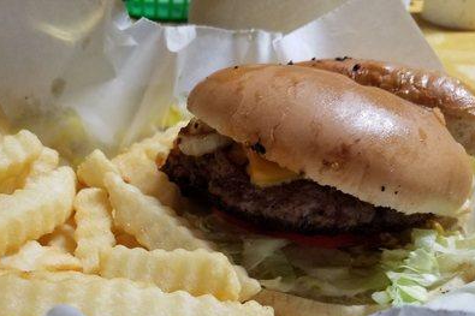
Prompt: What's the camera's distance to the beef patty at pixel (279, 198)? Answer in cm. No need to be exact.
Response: 34

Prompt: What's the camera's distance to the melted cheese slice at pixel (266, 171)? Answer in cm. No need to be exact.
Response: 34

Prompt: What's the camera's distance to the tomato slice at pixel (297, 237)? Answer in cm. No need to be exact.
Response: 35

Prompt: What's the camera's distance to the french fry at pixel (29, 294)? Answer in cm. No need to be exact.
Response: 30

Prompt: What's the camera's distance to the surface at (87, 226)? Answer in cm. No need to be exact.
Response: 36

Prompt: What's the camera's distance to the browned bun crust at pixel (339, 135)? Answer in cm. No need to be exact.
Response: 33

